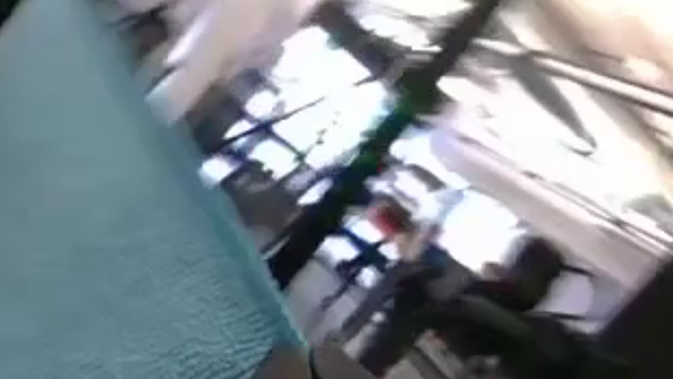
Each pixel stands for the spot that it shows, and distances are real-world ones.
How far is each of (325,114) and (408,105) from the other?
3.509 m

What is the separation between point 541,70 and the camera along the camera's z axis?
16.204 feet

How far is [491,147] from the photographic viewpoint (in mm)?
4995

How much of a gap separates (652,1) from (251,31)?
2.324 meters

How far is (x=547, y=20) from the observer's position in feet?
16.260

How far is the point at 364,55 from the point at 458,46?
360.9cm

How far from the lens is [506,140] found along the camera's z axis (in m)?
4.983

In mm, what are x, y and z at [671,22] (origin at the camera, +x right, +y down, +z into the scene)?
(1911, -946, 4446)

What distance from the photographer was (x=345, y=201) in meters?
0.861

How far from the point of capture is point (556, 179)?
4947mm

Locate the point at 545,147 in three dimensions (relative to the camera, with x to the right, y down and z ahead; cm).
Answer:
(136.9, -26.9, 495.7)

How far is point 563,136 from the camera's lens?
194.83 inches

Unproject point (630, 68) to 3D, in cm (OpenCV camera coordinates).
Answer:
(181.8, -74.2, 477.3)

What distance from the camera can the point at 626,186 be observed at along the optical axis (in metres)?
4.913

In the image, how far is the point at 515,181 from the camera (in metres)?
4.965
